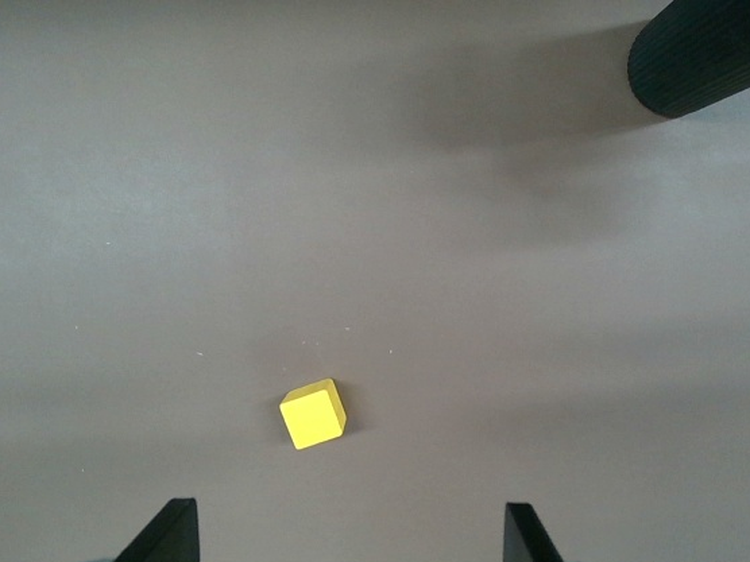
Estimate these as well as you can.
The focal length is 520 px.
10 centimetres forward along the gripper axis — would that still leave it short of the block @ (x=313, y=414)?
Yes.
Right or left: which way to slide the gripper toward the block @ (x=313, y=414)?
Left.
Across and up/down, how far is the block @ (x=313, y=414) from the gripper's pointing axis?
Left: 5.9 centimetres, down: 6.3 centimetres.
